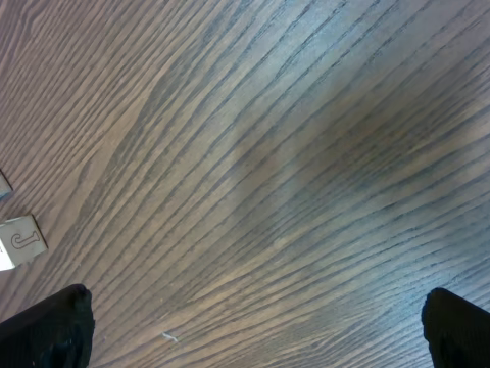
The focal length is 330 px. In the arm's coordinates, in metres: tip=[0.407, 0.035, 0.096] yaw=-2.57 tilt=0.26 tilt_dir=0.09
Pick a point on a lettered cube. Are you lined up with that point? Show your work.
Lettered cube: pixel (6, 245)
Where the gripper would land: (307, 189)
Error right in the image ≈ -0.209 m
Error up in the image ≈ -0.051 m
Image right, in the arm's axes = (cos(yaw), sin(yaw)) = (cos(-2.57), sin(-2.57)) = (-0.841, -0.541)
Image up, in the arm's axes = (-sin(yaw), cos(yaw)) = (0.541, -0.841)
Move = error right × image right + error up × image up = -0.209 × (-0.841, -0.541) + (-0.051) × (0.541, -0.841) = (0.148, 0.156) m
New position = tip + move = (0.407, 0.035) + (0.148, 0.156) = (0.555, 0.191) m
Length of the move = √(0.148² + 0.156²) = 0.215 m
Lined up (within 0.02 m)? 0.215 ≥ 0.02, so no
